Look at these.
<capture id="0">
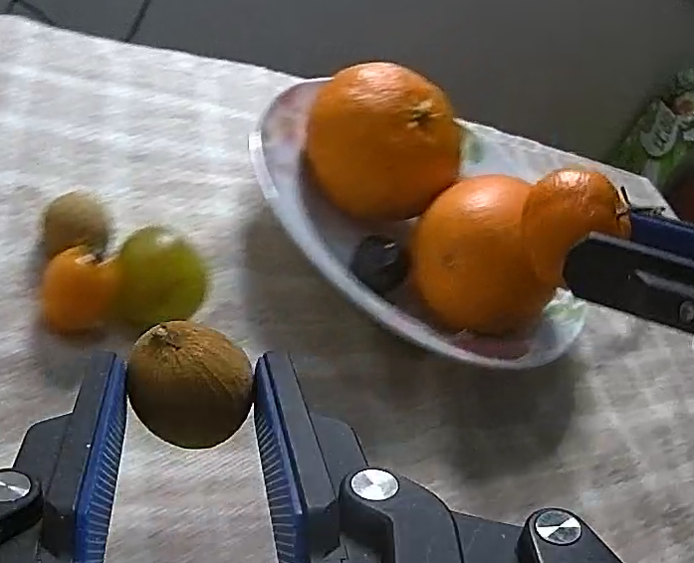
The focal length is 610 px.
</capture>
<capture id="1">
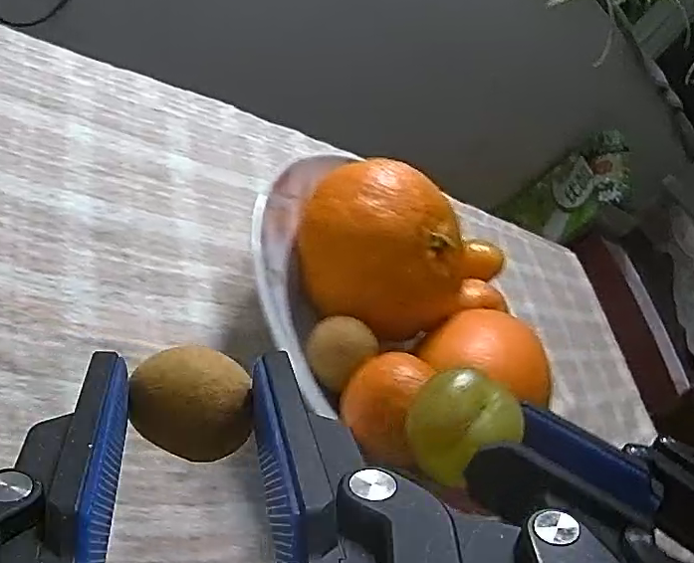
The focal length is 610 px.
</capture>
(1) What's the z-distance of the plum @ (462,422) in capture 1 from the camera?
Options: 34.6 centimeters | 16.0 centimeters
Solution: 16.0 centimeters
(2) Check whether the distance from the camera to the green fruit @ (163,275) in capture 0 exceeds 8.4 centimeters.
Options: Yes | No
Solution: Yes
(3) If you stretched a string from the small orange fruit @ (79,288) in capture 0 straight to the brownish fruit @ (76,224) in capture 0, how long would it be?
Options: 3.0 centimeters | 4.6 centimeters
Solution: 3.0 centimeters
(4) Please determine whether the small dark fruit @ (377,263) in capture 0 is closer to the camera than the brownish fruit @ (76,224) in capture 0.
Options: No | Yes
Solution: No
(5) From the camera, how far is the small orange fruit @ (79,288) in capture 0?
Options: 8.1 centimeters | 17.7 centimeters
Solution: 17.7 centimeters
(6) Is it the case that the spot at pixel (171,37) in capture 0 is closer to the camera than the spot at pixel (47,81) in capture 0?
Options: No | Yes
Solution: No
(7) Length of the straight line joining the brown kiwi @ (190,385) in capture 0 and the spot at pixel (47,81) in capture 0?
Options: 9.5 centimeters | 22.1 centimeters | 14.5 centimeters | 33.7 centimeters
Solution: 22.1 centimeters
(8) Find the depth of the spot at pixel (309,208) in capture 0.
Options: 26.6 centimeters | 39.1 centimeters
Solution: 26.6 centimeters
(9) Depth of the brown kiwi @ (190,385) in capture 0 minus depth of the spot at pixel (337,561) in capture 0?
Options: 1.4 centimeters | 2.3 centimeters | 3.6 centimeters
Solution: 3.6 centimeters
